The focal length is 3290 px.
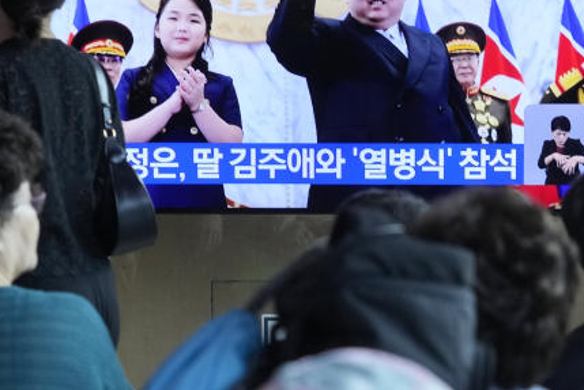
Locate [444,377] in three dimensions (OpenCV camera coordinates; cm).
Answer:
(13, 16, 281)

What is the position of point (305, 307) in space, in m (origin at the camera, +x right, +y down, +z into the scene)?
(0.01, 0.10, 2.88)

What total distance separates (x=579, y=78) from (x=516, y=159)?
316 millimetres

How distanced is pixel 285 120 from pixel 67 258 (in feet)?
11.8

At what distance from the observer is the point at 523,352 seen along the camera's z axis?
10.7 ft

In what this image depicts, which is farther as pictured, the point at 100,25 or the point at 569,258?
the point at 100,25

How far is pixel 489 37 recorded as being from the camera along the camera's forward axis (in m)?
10.1

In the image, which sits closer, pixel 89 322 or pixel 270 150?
pixel 89 322

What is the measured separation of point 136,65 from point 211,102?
0.26m

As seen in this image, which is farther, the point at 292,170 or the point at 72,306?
the point at 292,170

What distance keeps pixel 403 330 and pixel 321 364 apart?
1.27ft

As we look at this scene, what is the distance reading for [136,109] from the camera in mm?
10064

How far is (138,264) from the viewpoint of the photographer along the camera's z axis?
1079 centimetres

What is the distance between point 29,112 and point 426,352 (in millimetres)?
3841

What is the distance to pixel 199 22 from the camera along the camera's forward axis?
10.1 m

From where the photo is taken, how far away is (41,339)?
422 cm

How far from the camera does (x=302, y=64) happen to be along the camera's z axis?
10096 millimetres

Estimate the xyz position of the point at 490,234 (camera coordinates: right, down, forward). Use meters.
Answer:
(0.20, 0.04, 3.28)

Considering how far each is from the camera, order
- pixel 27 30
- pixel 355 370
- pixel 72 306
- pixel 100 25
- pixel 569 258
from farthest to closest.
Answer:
pixel 100 25 → pixel 27 30 → pixel 72 306 → pixel 569 258 → pixel 355 370

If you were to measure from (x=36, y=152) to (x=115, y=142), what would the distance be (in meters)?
2.00

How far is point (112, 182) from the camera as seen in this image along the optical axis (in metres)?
6.61

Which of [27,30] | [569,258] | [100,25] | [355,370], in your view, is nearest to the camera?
[355,370]

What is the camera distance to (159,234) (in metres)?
10.7
